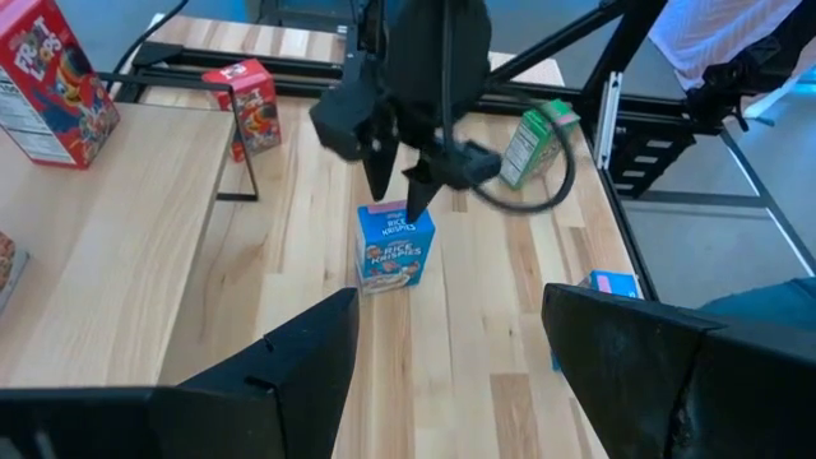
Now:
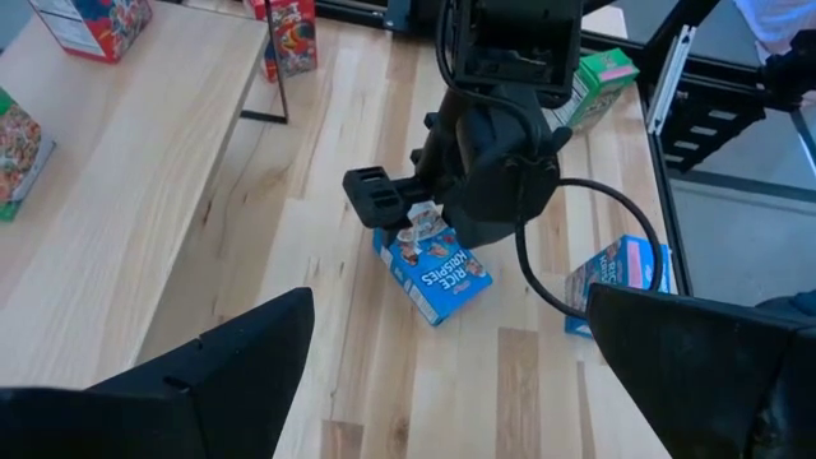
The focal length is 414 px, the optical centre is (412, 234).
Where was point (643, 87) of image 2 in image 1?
[586, 128]
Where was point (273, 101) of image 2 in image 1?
[242, 180]
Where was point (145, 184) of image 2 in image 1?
[127, 284]
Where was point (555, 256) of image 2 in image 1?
[532, 297]
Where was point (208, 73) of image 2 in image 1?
[180, 166]
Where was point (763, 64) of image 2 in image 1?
[684, 97]
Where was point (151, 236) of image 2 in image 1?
[136, 337]
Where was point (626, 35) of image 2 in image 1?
[563, 83]
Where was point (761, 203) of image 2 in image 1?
[709, 213]
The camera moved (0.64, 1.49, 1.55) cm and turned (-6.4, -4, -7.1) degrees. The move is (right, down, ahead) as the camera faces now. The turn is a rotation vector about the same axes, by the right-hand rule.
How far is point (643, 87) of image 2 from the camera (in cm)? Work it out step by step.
In image 1: (586, 128)
Lens distortion: small
Corrected for the turn = (586, 128) rotated by (6.4, 4, 7.1) degrees = (643, 99)
Parallax in y = 99 − 87 = 12 px
Pixels from centre = 99 − 234 = -135 px
Depth = (focal length × move down − pixels from centre × move ahead) ÷ parallax = (414 × 1.49 − (-135) × 1.55) ÷ 12 = (616.86 − (-209.25)) ÷ 12 = 826.11 ÷ 12 = 68.8 cm
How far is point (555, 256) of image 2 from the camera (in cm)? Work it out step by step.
In image 1: (532, 297)
Lens distortion: small
Corrected for the turn = (532, 297) rotated by (6.4, 4, 7.1) degrees = (556, 267)
Parallax in y = 267 − 256 = 11 px
Pixels from centre = 267 − 234 = 33 px
Depth = (focal length × move down − pixels from centre × move ahead) ÷ parallax = (414 × 1.49 − 33 × 1.55) ÷ 11 = (616.86 − 51.15) ÷ 11 = 565.71 ÷ 11 = 51.4 cm
